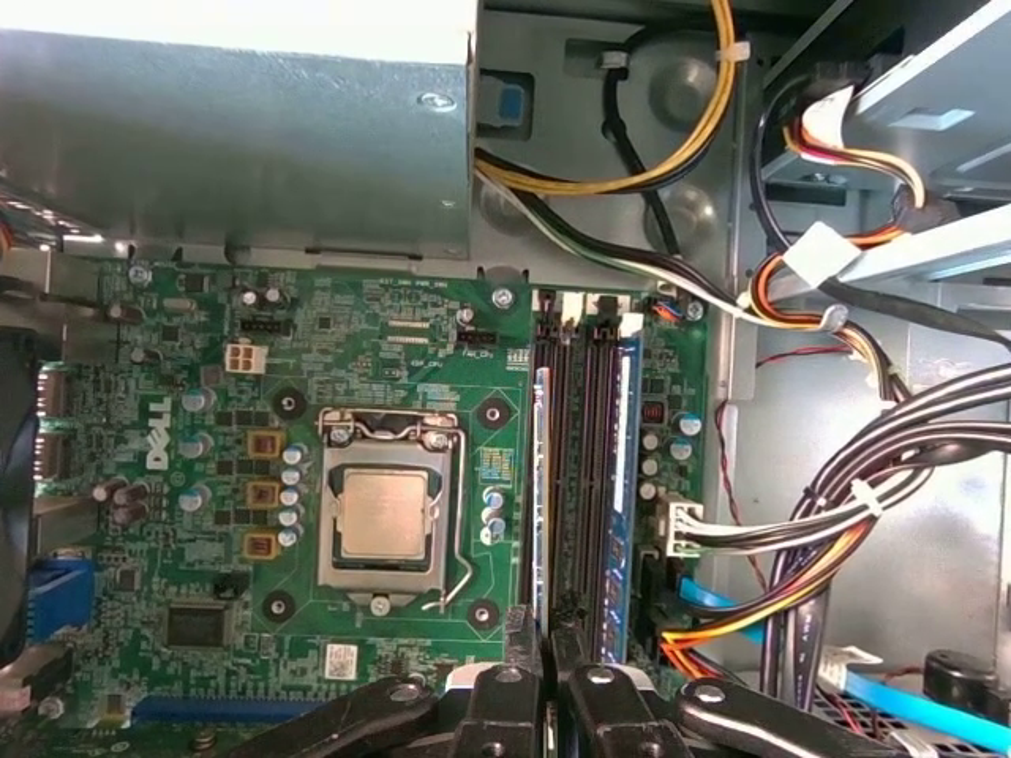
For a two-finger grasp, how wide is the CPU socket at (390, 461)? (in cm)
5.1 cm
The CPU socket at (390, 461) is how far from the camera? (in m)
0.229 m
